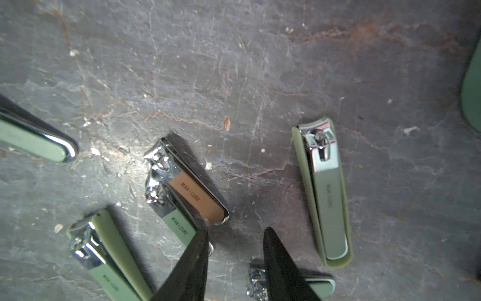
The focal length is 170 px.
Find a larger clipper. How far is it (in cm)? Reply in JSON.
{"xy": [174, 173], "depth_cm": 8.8}
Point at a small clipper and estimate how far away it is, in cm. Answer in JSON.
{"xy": [97, 247], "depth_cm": 9.2}
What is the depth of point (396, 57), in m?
0.088
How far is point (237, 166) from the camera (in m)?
0.098
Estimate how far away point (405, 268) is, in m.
0.110
